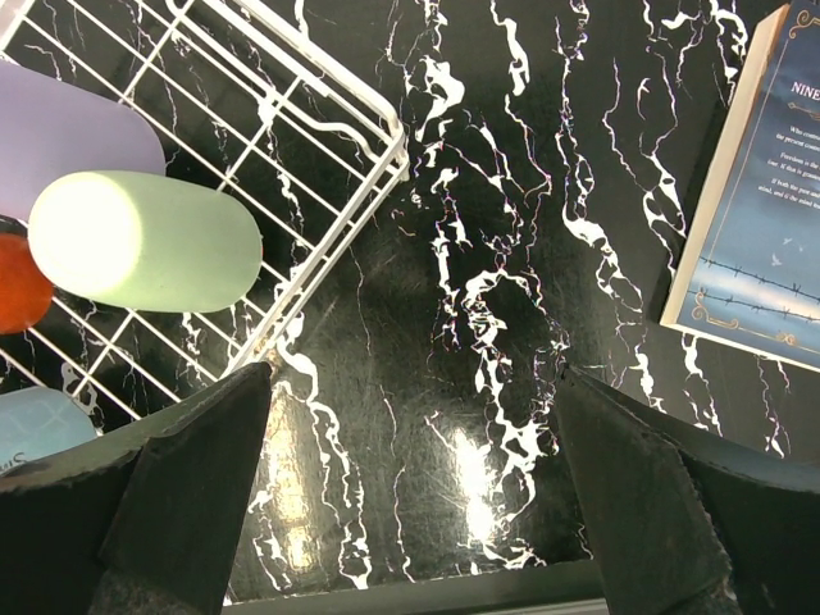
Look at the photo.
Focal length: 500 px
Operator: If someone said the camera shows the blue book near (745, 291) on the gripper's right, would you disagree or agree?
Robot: Agree.
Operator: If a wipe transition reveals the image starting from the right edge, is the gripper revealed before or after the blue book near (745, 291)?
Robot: After.
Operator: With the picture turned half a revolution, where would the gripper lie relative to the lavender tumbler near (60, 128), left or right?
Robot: Left.
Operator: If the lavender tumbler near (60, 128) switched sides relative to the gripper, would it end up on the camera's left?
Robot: No.
